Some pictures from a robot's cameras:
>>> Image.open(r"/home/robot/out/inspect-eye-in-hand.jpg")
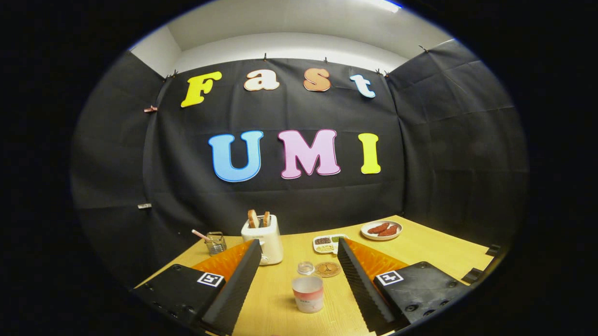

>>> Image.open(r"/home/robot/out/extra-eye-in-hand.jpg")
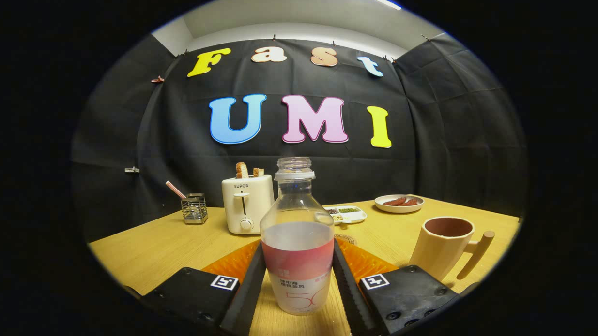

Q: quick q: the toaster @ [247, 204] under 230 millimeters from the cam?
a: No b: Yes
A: a
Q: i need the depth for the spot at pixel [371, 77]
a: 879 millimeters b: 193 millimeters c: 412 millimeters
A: a
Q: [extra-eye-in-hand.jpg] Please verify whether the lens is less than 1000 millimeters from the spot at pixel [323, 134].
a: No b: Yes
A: b
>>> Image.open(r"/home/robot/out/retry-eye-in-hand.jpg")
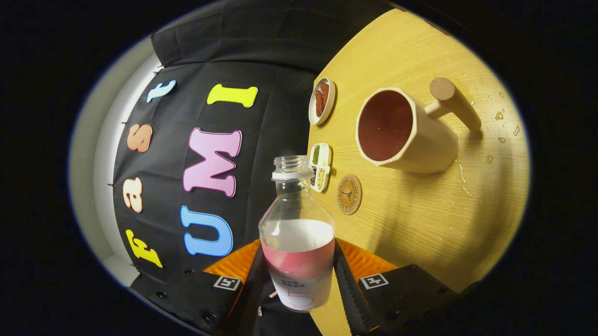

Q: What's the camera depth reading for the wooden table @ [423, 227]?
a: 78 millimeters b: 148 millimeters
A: b
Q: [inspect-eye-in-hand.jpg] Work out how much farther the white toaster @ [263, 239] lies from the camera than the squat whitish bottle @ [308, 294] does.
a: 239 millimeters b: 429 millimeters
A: a
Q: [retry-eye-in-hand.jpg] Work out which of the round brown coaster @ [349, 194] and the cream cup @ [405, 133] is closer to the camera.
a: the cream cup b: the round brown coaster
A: a
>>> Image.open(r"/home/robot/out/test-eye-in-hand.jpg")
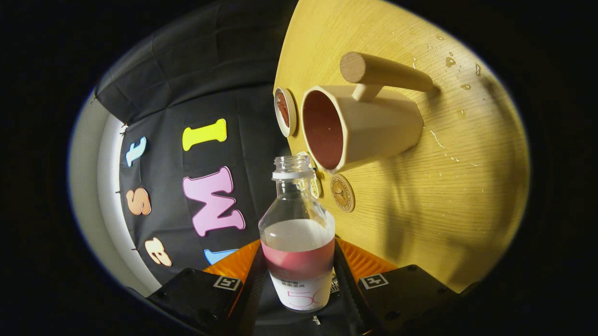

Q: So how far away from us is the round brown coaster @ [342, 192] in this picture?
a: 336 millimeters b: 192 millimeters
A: a
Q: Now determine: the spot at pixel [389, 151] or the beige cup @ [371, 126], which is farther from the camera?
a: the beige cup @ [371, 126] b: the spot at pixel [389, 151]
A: b
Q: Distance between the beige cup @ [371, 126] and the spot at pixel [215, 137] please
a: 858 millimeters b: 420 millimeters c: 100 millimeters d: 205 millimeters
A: a
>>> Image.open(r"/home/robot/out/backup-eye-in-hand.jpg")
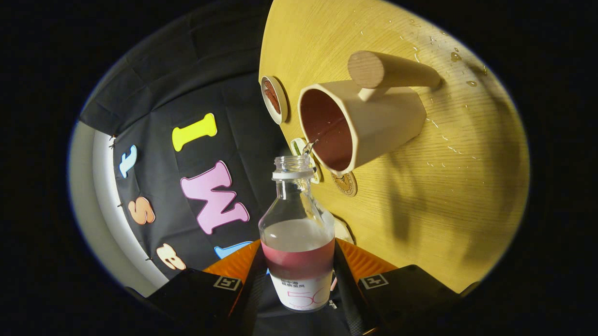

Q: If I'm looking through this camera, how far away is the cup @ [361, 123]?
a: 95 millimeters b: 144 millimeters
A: a
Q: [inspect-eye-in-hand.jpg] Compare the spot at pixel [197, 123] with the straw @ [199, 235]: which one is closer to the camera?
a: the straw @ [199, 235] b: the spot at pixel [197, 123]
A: a
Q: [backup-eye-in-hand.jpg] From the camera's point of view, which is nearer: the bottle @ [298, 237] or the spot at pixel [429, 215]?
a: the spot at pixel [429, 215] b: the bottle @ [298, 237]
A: b
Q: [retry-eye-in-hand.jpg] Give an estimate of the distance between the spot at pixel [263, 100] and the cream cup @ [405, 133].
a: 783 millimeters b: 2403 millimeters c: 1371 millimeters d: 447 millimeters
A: a
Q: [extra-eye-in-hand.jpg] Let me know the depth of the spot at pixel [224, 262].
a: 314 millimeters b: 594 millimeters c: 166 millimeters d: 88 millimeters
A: d
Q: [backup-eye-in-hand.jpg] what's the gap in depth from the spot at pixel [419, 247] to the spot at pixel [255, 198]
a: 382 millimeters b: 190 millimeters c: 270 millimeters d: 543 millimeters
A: d
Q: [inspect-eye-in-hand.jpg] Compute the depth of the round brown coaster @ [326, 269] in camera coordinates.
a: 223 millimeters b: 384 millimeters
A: b
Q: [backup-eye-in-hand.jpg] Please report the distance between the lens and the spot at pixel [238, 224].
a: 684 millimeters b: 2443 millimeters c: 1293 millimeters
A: a
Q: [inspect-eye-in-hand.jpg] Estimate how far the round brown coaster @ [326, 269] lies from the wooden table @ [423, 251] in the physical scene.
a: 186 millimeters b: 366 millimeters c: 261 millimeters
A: b
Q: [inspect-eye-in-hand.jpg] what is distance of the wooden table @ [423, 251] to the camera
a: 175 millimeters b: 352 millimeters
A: b
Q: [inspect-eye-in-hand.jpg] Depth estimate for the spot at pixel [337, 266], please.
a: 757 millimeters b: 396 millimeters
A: b
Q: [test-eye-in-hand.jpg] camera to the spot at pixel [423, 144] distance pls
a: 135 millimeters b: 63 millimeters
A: a
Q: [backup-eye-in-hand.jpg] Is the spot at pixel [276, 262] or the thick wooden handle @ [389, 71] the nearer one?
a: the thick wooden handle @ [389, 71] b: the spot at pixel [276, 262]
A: a
